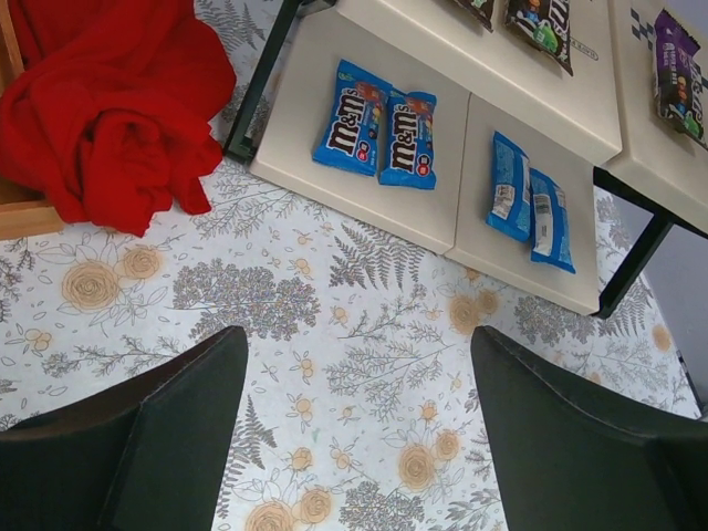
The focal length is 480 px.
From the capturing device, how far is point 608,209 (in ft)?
2.363

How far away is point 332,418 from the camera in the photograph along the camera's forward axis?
42.6cm

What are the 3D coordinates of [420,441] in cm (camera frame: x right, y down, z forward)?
(6.5, 17.2, 45.8)

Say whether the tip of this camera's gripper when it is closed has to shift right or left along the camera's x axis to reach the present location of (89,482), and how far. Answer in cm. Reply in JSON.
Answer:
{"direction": "left", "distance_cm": 3.8}

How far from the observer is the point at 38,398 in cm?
33.7

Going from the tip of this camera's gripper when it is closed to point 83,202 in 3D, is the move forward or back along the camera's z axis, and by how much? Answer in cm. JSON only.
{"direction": "forward", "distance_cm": 18.0}

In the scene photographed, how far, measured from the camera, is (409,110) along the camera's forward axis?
524 millimetres

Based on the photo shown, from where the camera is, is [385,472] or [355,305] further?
[355,305]

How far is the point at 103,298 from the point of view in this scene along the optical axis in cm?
37.5

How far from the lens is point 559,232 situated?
570 millimetres

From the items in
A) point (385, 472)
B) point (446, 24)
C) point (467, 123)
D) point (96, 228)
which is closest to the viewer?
point (446, 24)

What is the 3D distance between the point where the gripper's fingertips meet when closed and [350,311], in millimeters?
320

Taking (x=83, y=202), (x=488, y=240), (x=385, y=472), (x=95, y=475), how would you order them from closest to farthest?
(x=95, y=475), (x=83, y=202), (x=385, y=472), (x=488, y=240)

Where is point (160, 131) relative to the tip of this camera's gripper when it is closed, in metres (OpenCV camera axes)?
(-0.143, -0.118, 0.201)

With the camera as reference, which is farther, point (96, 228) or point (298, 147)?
point (298, 147)

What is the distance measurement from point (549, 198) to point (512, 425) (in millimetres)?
536

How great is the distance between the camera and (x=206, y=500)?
0.361 ft

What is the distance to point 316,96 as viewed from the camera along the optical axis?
497 mm

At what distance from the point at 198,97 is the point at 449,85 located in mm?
321

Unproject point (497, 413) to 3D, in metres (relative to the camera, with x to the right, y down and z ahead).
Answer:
(0.037, 0.038, 0.120)

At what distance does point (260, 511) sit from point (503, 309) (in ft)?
1.126

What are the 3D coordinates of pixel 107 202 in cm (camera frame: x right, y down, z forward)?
(-17.3, -4.4, 33.8)

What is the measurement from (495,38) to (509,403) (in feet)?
0.920

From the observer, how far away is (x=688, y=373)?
69.8 cm

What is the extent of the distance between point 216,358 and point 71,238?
32.5cm

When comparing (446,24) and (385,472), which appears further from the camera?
(385,472)

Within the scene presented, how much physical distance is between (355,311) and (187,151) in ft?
0.691
